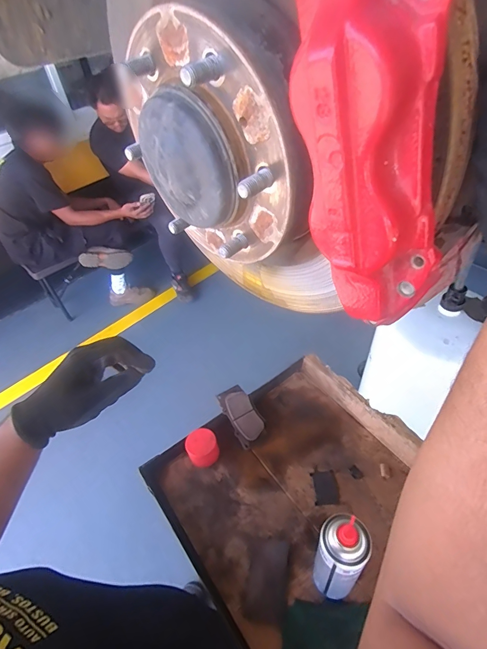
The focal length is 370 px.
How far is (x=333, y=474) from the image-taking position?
2.432 feet

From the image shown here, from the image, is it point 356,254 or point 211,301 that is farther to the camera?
point 211,301

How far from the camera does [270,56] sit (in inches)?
8.19

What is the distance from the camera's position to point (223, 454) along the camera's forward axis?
2.578ft

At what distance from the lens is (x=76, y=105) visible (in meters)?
2.349

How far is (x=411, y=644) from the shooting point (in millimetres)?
224

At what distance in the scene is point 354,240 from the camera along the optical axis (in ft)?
0.632

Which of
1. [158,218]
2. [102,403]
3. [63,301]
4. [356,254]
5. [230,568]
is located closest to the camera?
[356,254]

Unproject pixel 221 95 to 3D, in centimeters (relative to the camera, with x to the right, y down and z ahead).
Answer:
(-1.3, -14.2, 22.7)

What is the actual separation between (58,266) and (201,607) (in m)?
2.032

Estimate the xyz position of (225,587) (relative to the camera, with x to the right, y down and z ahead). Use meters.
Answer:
(-0.031, 0.446, 0.621)

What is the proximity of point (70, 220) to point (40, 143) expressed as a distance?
436mm

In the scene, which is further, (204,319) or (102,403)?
(204,319)

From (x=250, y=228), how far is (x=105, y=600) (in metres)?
0.681

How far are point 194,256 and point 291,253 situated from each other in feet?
7.444

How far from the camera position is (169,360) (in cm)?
212.4

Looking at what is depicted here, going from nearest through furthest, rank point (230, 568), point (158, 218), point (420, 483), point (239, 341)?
point (420, 483), point (230, 568), point (239, 341), point (158, 218)

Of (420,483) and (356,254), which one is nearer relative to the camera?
(356,254)

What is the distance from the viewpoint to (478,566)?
0.680ft

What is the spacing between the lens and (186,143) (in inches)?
9.52

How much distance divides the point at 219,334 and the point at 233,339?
4.34 inches

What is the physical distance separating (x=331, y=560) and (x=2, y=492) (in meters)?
0.410

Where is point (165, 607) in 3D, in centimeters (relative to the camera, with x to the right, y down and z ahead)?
(-13.2, 47.9, 62.0)
